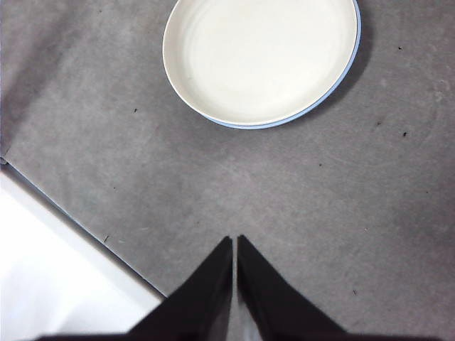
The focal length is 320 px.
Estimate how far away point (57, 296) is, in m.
0.368
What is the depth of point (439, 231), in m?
0.268
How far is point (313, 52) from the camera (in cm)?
33.4
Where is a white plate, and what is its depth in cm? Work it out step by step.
Location: (252, 64)
Edge pixels: (164, 64), (350, 64)
Size in pixels = 350 - 164 = 186 px
Actual size ~ 19.4 cm
Distance from the camera = focal length * actual size / size in pixels = 320 * 19.4 / 186 = 33.4 cm
